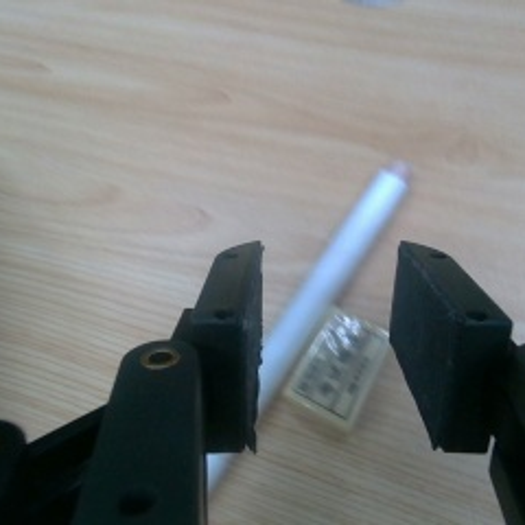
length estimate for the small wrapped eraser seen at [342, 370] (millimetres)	31
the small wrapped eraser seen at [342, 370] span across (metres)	0.022
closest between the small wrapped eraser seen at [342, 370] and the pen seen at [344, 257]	small wrapped eraser
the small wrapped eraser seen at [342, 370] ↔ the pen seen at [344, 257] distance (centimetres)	4.1
